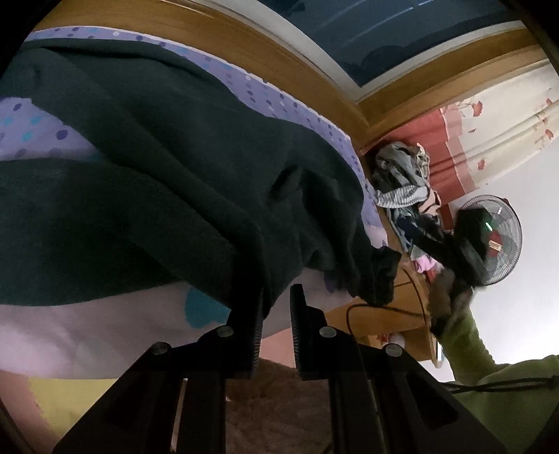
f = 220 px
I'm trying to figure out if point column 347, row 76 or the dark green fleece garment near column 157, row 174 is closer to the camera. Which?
dark green fleece garment near column 157, row 174
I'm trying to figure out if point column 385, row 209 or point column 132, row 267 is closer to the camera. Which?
point column 132, row 267
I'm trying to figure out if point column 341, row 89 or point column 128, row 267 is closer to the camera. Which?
point column 128, row 267
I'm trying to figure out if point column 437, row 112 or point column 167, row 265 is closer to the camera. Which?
point column 167, row 265
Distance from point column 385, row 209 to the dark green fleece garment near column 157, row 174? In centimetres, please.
63.9
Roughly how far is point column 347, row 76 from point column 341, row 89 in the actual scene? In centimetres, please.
4.8
